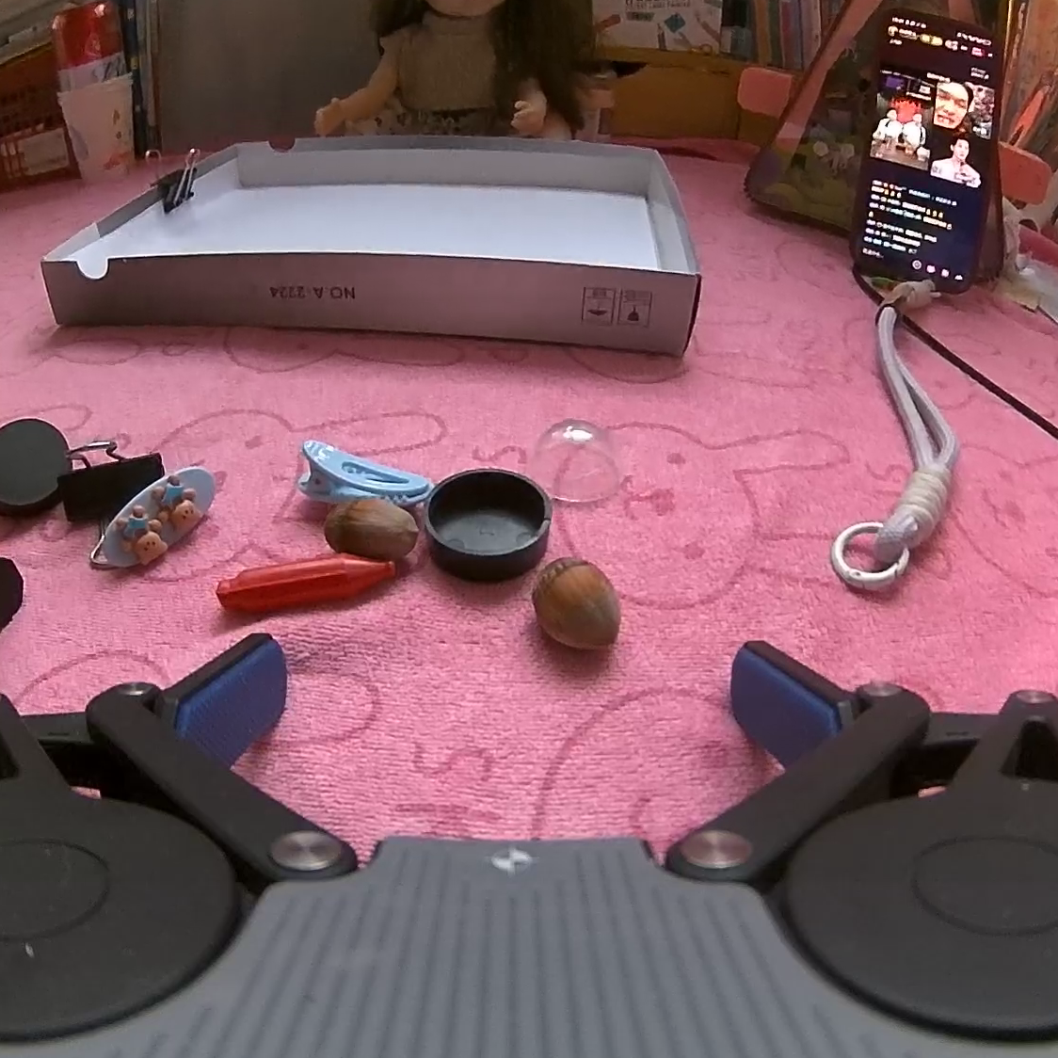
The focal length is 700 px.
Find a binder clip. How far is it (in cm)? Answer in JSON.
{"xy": [179, 183], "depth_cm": 37.5}
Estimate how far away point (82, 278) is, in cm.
27.2
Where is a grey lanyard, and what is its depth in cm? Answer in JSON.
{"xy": [913, 427], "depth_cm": 23.2}
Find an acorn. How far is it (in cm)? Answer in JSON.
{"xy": [576, 603], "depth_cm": 15.8}
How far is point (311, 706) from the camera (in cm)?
14.8
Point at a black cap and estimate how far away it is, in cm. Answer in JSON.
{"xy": [489, 523], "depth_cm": 19.2}
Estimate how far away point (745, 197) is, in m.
0.469
